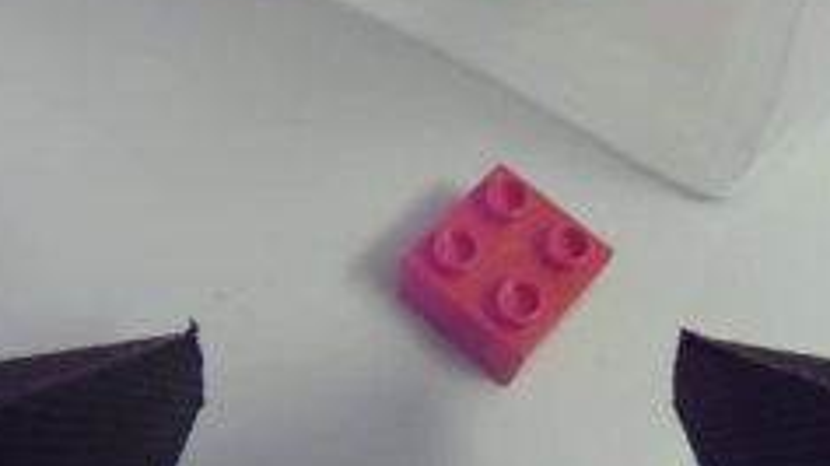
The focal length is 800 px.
the red brick width estimate	0.03 m.
camera-to-red brick distance	0.16 m.
